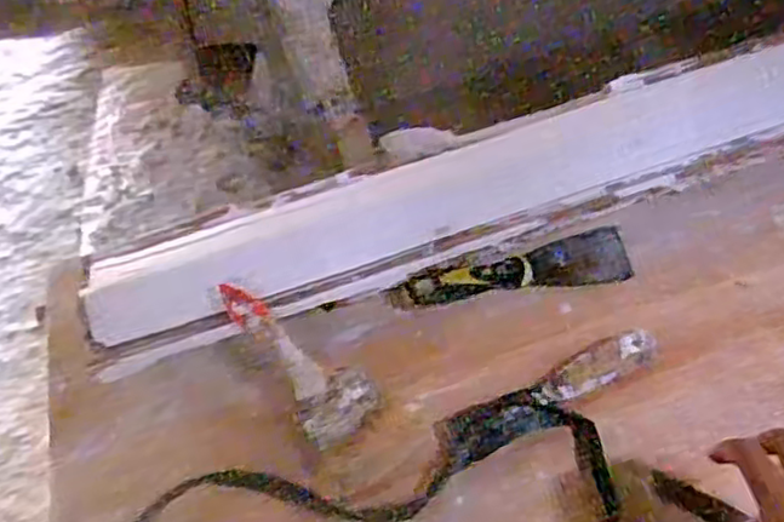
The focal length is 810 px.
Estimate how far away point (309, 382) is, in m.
0.622
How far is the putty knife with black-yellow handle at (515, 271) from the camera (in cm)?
71.1
